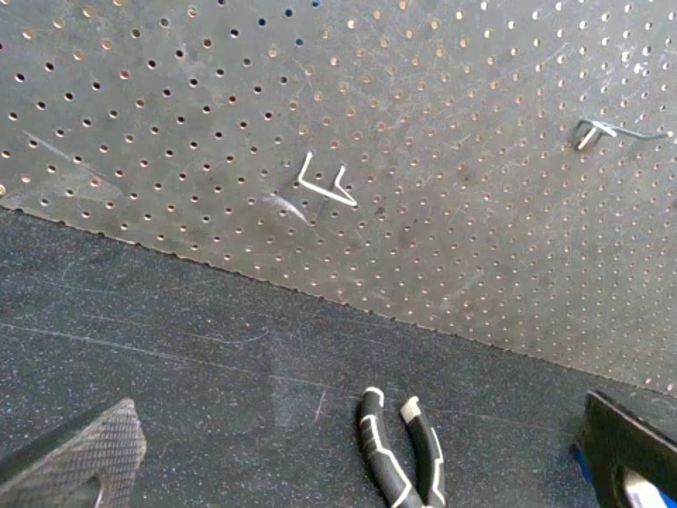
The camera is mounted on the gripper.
the surface at <21, 336> / the surface at <71, 284> distance ... 5 centimetres
the surface at <58, 306> / the surface at <406, 460> distance ... 24 centimetres
the surface at <463, 316> / the surface at <216, 115> distance ... 30 centimetres
larger camera distance the surface at <463, 316> or the surface at <406, 460> ... The surface at <463, 316>
the surface at <71, 284> depth from viewpoint ... 29 centimetres
the surface at <216, 115>/the surface at <21, 336> farther from lens ... The surface at <216, 115>
